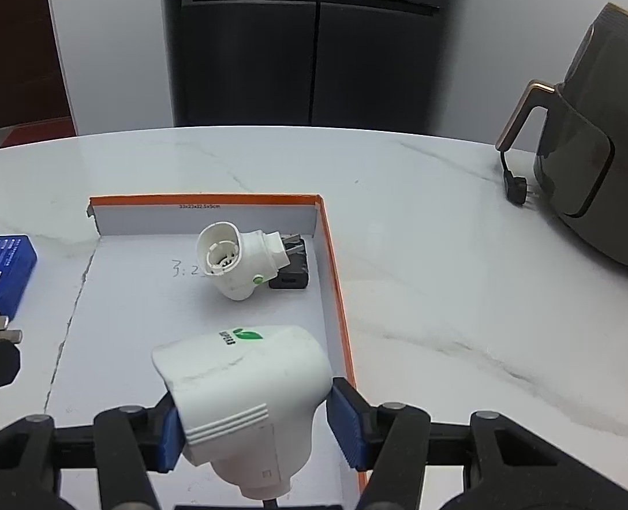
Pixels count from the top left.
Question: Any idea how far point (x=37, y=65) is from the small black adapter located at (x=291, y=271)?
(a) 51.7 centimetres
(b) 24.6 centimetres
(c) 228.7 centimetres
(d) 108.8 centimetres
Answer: c

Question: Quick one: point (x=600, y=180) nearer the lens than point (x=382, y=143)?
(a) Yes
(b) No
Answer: a

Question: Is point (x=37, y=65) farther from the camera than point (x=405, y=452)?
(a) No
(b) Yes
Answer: b

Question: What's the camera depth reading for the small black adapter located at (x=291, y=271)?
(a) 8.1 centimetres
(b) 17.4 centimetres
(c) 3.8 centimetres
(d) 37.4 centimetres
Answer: d

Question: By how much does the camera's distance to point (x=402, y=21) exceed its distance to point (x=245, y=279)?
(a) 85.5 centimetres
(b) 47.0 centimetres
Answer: a

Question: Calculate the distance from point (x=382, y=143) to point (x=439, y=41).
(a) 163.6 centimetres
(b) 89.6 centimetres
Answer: b

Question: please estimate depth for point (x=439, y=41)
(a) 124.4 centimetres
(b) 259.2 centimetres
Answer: a

